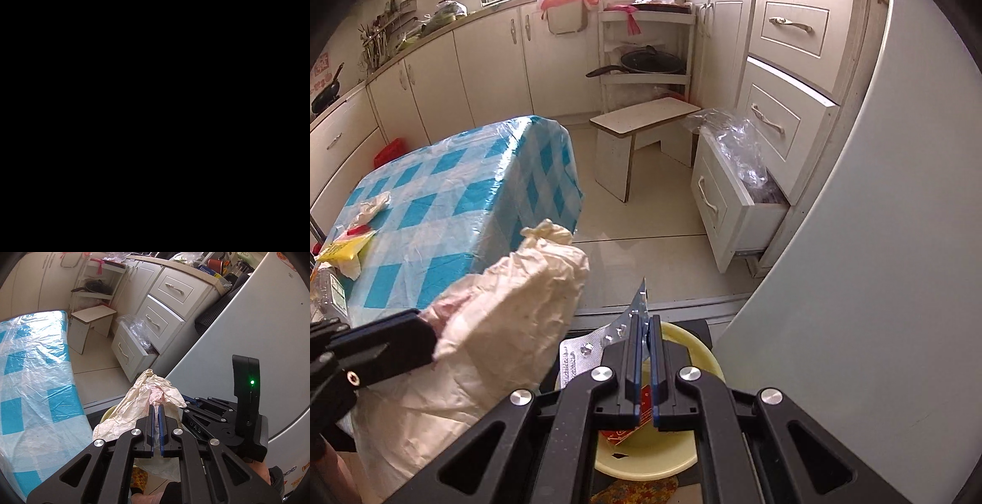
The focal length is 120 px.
closer to camera: the surface at (226, 443) or the crumpled cream paper wrapper located at (147, 399)?
the surface at (226, 443)
Depth estimate for the surface at (228, 309), please. A rough figure will do.
24 cm
What depth would a depth sensor at the camera report for the surface at (237, 399)? A rough figure will do.
27 cm
